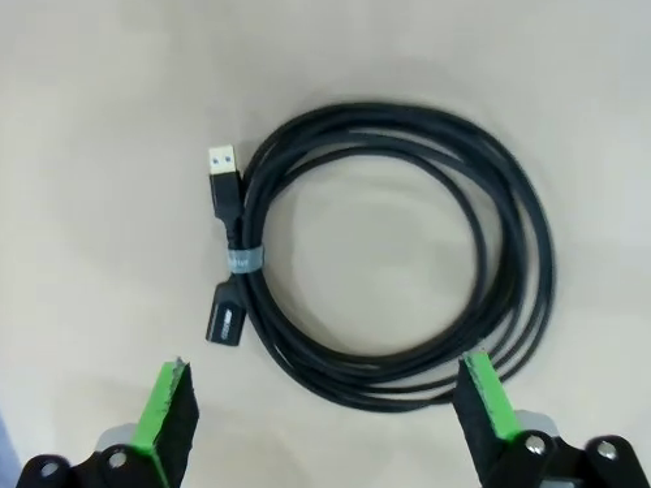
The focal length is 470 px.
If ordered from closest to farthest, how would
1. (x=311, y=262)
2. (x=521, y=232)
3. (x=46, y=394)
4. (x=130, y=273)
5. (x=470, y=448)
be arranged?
(x=470, y=448) < (x=521, y=232) < (x=311, y=262) < (x=130, y=273) < (x=46, y=394)

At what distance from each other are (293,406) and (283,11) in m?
0.21

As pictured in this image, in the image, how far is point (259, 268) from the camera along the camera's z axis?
22.9cm

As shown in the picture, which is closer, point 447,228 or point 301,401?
point 447,228

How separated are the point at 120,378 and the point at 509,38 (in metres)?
0.30

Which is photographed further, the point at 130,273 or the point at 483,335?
the point at 130,273

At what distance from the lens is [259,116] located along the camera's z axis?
0.724 ft

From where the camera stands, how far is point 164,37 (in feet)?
0.71

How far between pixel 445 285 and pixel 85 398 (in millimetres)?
264

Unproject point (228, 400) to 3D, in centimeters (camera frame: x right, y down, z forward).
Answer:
(-5.9, 9.5, 27.4)

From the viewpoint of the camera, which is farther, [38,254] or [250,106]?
[38,254]

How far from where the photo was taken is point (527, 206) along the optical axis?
202 millimetres

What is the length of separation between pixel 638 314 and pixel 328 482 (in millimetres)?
214

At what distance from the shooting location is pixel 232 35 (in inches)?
8.33

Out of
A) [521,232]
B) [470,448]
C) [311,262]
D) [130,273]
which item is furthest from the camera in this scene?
[130,273]

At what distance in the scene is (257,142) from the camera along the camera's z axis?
0.737 ft

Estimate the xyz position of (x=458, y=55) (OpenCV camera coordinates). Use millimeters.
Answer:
(60, -85, 196)

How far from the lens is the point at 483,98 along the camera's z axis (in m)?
0.20

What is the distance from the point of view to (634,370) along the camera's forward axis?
0.22 meters

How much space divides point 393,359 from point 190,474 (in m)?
0.18

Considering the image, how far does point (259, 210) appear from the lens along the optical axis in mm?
219

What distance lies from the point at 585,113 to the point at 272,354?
0.20 meters

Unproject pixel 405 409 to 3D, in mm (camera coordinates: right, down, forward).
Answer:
(44, 90, 244)
